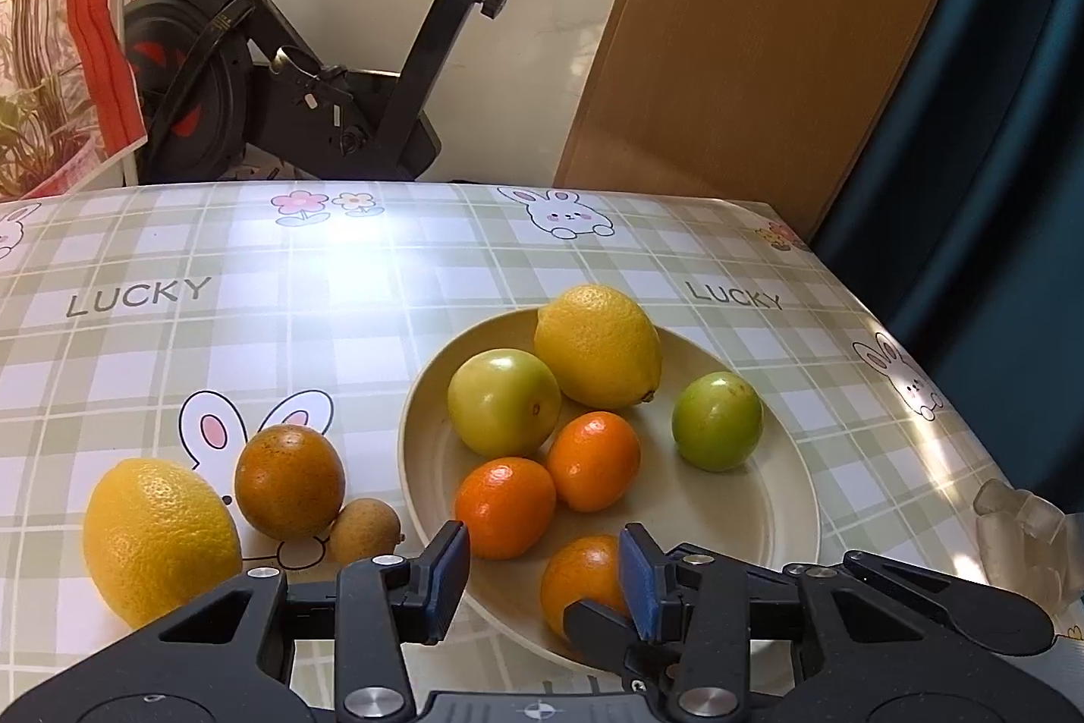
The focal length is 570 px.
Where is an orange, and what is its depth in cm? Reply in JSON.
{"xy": [507, 499], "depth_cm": 20.0}
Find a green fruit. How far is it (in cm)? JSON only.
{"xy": [718, 410], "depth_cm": 24.9}
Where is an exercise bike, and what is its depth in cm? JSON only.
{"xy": [339, 123], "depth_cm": 82.0}
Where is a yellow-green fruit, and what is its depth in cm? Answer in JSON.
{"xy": [158, 537], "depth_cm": 13.7}
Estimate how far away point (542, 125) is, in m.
1.262
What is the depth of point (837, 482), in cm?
29.9
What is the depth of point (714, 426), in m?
0.250
